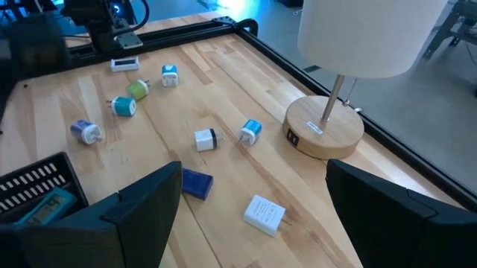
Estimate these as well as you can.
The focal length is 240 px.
Since the white cylinder won't move, the white adapter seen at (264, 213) must go to the right in the image to meet it.
Vertical direction of the dark blue block seen at (197, 181) from the white cylinder in the frame: down
To reach the white cylinder, the dark blue block seen at (197, 181) would have to move horizontally in the image, toward the right.
In image terms, the vertical direction the white adapter must move to reach the white cylinder is up.
